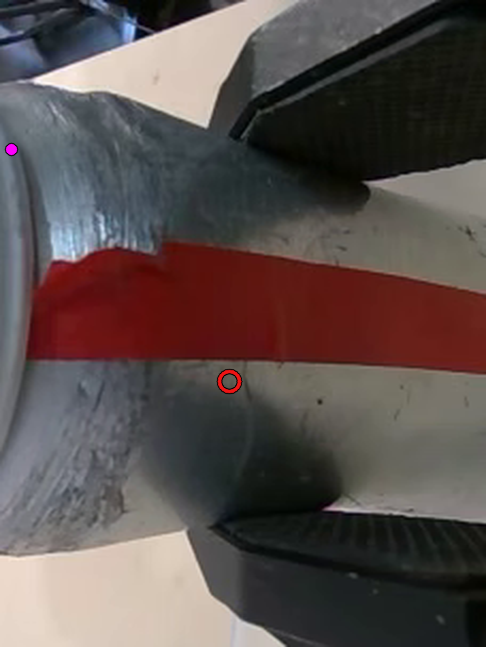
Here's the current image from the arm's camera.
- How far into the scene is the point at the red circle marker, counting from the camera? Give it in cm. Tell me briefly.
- 7.1cm from the camera.
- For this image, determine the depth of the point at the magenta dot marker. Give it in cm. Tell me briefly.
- The depth is 6.5cm.
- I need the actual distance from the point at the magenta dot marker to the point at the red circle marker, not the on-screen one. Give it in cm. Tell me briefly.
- Best guess: 2.6cm.
